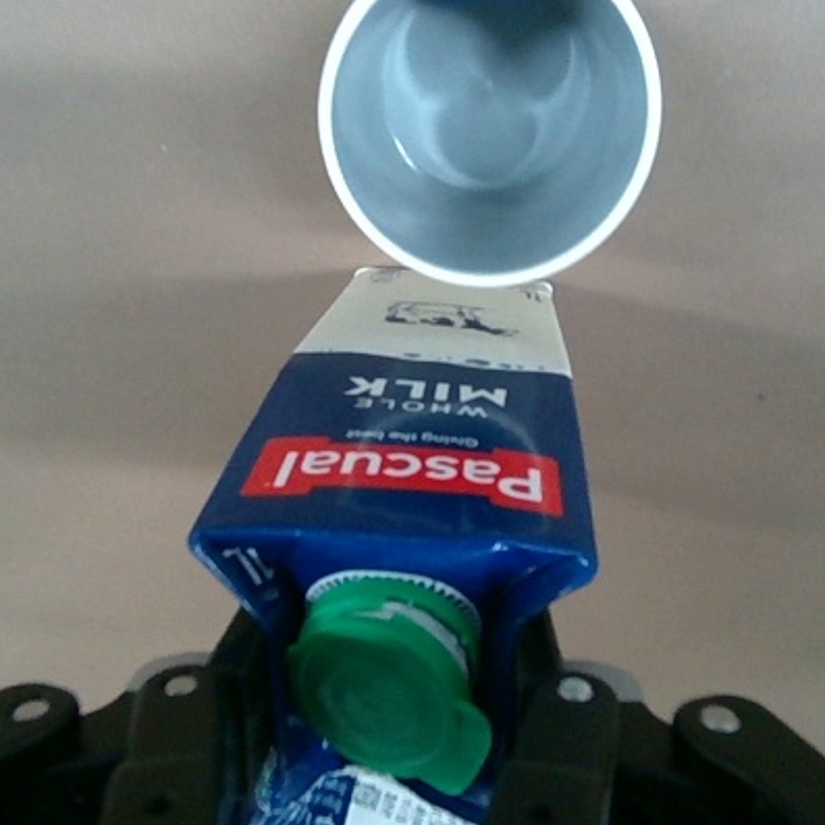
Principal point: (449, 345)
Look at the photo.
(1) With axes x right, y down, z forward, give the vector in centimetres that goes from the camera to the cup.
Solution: 1.5, -8.6, 27.7
